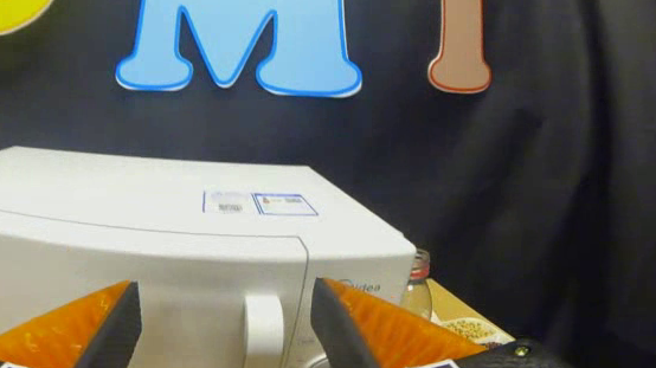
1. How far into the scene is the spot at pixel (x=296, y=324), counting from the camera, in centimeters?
22 centimeters
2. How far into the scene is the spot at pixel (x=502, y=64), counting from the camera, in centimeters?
61 centimeters
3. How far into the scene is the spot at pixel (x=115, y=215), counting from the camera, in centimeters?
22 centimeters
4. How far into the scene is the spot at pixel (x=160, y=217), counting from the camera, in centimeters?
24 centimeters
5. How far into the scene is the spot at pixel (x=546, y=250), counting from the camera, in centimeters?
70 centimeters
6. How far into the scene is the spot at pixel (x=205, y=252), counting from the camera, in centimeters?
20 centimeters
